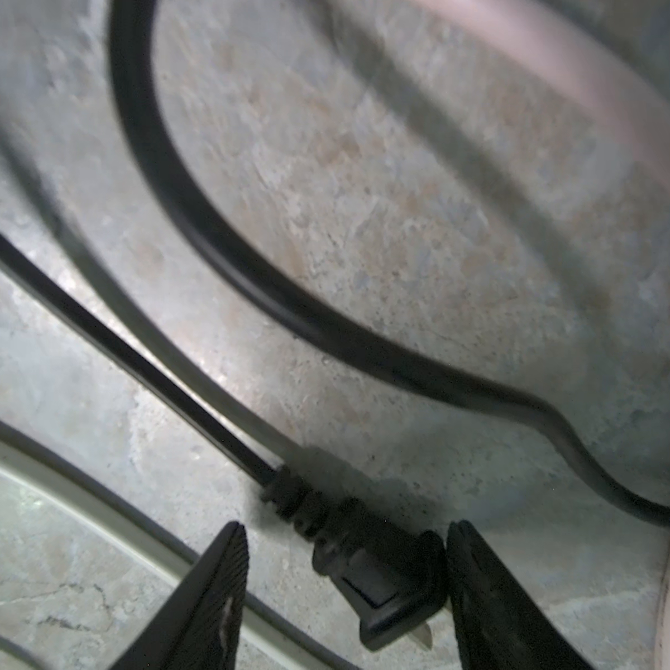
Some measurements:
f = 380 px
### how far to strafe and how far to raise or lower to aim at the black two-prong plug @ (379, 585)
Go 0.9 cm right and 0.3 cm down.

